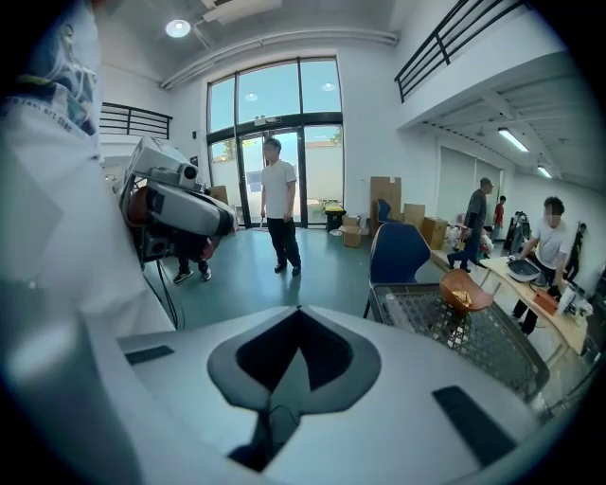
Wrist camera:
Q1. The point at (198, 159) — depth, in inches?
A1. 119.7 in

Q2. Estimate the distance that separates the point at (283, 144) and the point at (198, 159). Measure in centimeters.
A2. 233.0 cm

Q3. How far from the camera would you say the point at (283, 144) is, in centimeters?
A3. 308.7 cm

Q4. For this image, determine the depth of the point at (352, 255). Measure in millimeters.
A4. 2306 mm

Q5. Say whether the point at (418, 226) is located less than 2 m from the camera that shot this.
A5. no

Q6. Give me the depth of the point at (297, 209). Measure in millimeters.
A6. 3642 mm

